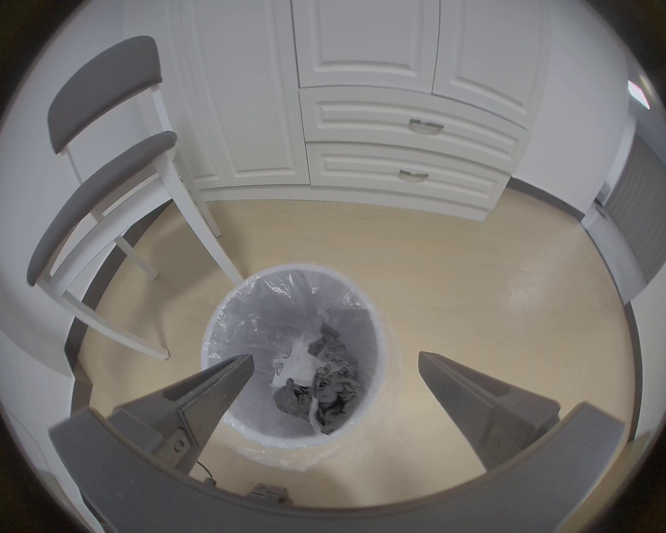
The real-world distance between point (470, 288) and point (423, 294) is approximately 18.0 cm.
The distance from the camera to point (410, 242) comes out to 60.9 cm.
The depth of point (311, 246) is 61.1 cm.
